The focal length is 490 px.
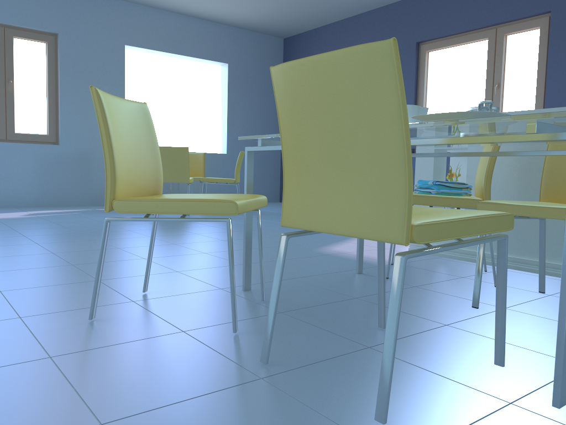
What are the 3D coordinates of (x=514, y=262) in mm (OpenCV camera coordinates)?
(1175, 251, 2489)

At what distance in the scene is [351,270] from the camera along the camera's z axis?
2353 millimetres

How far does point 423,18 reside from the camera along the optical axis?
5.49 meters

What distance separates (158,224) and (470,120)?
3406 mm

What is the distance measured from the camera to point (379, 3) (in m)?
5.83

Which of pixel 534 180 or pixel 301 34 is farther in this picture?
pixel 301 34

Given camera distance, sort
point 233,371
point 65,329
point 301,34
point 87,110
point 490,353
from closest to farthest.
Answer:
1. point 233,371
2. point 490,353
3. point 65,329
4. point 87,110
5. point 301,34

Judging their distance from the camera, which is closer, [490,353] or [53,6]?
[490,353]

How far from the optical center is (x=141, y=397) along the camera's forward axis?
992 millimetres

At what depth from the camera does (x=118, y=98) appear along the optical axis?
1590mm

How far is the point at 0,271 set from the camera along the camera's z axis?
213cm

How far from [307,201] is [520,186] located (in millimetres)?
1794

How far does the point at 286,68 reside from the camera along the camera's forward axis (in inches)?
41.3

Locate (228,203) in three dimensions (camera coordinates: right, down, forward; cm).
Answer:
(-15, -3, 136)

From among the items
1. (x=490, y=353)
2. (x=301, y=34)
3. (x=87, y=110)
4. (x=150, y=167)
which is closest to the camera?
(x=490, y=353)

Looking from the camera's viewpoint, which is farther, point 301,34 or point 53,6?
point 301,34

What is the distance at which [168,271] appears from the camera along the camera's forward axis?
2232 mm

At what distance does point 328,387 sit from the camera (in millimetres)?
1063

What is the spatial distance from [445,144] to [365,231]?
0.37 meters

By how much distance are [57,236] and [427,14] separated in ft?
14.6

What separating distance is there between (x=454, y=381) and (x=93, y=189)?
5.56 m

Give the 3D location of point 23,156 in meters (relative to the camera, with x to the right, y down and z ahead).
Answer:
(-2.88, -0.62, 5.44)

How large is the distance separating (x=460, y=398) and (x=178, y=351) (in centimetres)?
67
